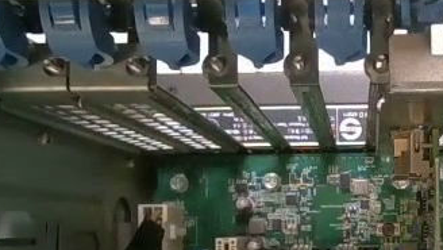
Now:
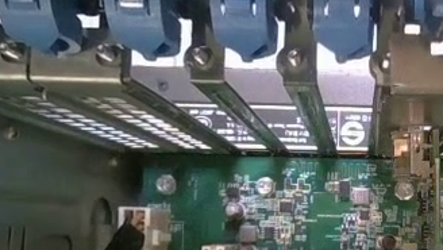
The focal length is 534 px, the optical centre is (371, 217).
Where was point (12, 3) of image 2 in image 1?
[57, 25]
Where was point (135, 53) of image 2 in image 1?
[161, 63]
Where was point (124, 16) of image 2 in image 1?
[153, 33]
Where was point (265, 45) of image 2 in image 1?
[274, 52]
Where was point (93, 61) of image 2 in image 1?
[124, 72]
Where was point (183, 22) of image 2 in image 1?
[201, 35]
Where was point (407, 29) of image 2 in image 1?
[395, 33]
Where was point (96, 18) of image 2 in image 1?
[125, 34]
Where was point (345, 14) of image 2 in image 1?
[341, 23]
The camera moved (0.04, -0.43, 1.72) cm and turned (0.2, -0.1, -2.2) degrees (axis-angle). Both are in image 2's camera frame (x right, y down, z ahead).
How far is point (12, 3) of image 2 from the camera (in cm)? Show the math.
In image 1: (57, 25)
Lens distortion: too large to triangulate
Depth ≈ 10.0 cm
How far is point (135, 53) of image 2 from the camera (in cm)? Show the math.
In image 1: (161, 63)
Lens distortion: small
With the camera's turn undone = (161, 63) rotated by (-0.2, 0.1, 2.2) degrees = (168, 57)
Parallax in x = 168 - 135 = 33 px
Pixels from centre = 168 - 371 = -203 px
Depth = (focal length * move right - pixels from centre * move ahead) / parallax = (534 * 0.04 - (-203) * 1.72) / 33 = (21.36 - (-349.16)) / 33 = 370.52 / 33 = 11.2 cm
